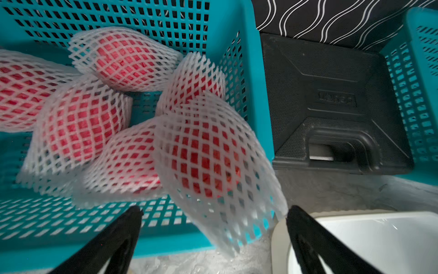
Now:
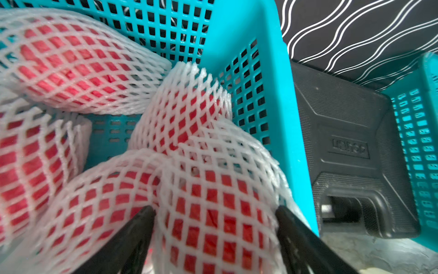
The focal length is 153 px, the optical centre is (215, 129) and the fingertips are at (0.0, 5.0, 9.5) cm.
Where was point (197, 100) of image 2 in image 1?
[199, 75]
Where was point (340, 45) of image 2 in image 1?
[326, 16]
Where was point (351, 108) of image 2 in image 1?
[338, 67]
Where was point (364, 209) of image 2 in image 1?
[356, 151]
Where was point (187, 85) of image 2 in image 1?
[193, 66]
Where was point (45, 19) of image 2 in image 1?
[109, 32]
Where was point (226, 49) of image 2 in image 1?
[222, 41]
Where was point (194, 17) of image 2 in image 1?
[197, 21]
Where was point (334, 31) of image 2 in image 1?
[316, 4]
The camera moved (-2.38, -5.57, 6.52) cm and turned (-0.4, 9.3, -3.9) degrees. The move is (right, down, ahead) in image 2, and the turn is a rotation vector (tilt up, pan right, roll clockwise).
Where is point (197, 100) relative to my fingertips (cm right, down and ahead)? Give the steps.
Match in image 1: (199, 75)
Lens distortion: small, but non-square pixels can throw off triangulation
Estimated depth ≈ 12.4 cm
Right of the camera ≈ -1.5 cm
Down from the camera ≈ -2.2 cm
From the fingertips = (right, down, depth) − fingertips = (-1.5, -2.2, 12.4) − (0.0, 5.0, 9.5) = (-1.5, -7.2, 2.9) cm
Is that point where the fingertips would close? no
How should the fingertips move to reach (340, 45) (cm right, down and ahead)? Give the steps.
Match in image 1: (326, 16)
Lens distortion: small
Corrected for the turn = (326, 16) rotated by (0.4, -9.3, 3.9) degrees = (299, 32)
Shift in x = 299 − 340 = -41 px
Pixels from centre = 299 − 215 = 84 px
Depth = (focal length × move right − pixels from centre × move ahead) / shift = (153 × (-2.38) − 84 × 6.52) / (-41) = (-364.14 − 547.68) / (-41) = -911.82 / (-41) = 22.2 cm
Right of the camera ≈ 18.1 cm
Down from the camera ≈ -11.4 cm
From the fingertips = (right, down, depth) − fingertips = (18.1, -11.4, 22.2) − (0.0, 5.0, 9.5) = (18.1, -16.4, 12.7) cm
Is that point where the fingertips would close? no
